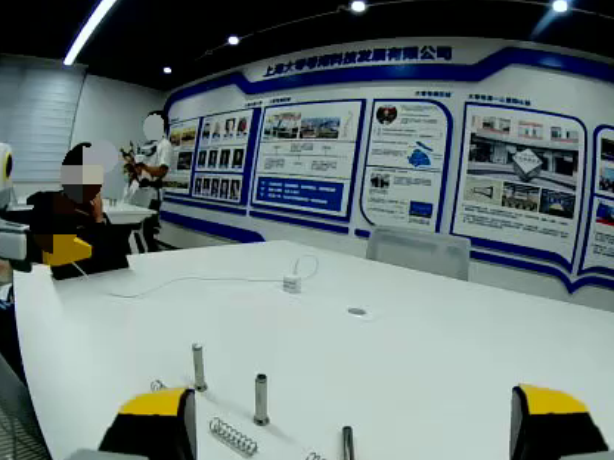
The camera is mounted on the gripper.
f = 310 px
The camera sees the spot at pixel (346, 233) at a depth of 9 feet.
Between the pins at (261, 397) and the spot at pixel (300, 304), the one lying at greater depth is the spot at pixel (300, 304).
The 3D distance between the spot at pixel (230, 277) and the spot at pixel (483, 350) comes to 2 feet.
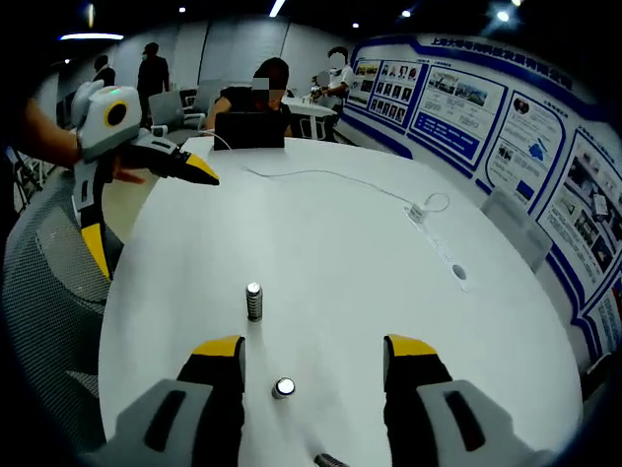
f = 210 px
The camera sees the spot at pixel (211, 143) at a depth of 2 feet.
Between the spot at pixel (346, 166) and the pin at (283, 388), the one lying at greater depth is the spot at pixel (346, 166).
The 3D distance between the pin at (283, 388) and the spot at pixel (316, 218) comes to 1 foot.
